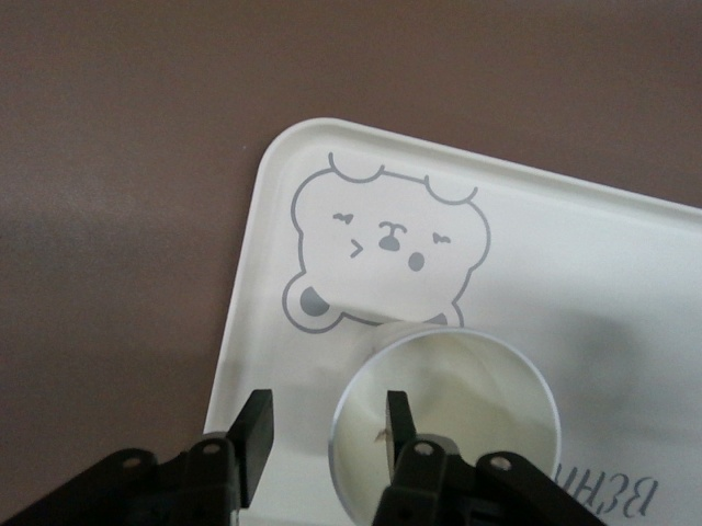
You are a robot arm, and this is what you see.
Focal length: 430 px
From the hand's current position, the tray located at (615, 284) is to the right.
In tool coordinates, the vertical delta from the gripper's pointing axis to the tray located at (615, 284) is 4.7 cm up.
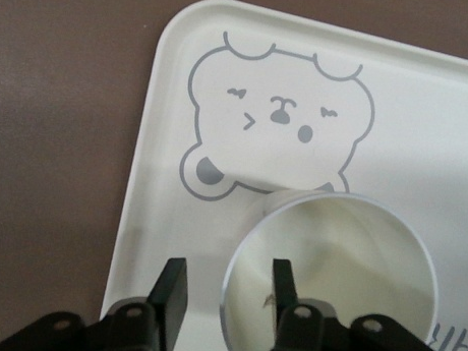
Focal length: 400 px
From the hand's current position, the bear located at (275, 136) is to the right.
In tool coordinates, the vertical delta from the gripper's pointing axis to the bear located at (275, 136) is 6.2 cm up.
